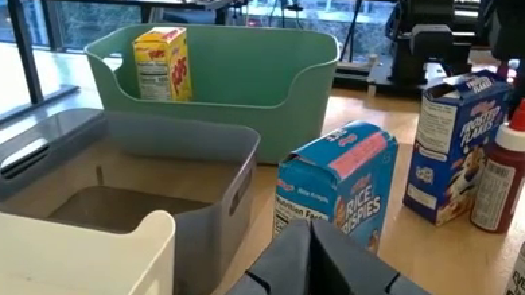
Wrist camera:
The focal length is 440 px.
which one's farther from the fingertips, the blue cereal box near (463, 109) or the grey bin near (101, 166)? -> grey bin
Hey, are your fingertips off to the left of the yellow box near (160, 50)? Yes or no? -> No.
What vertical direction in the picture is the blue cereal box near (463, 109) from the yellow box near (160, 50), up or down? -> down
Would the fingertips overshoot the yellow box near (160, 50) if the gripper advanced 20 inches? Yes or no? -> Yes.
